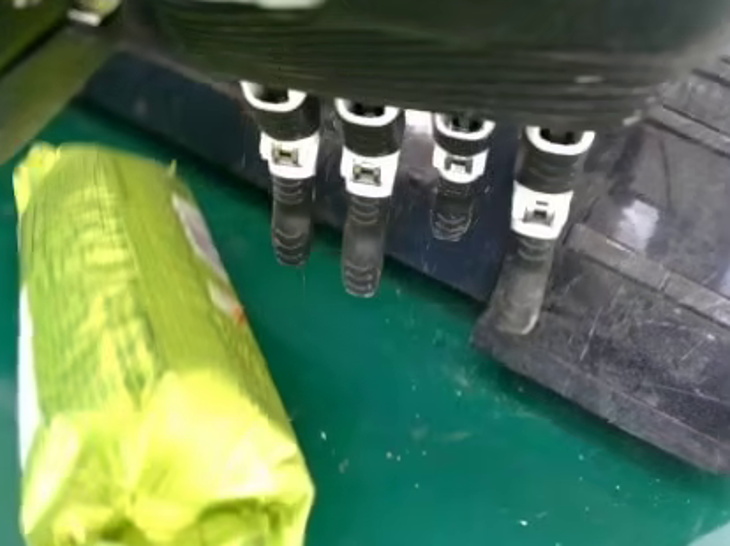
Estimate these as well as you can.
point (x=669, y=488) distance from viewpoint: 208 mm
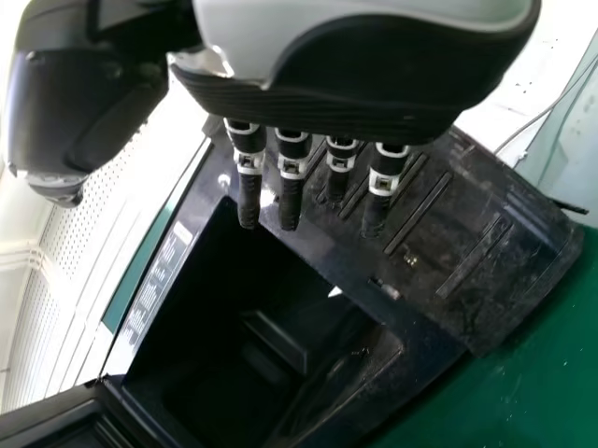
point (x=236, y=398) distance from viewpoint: 468 mm
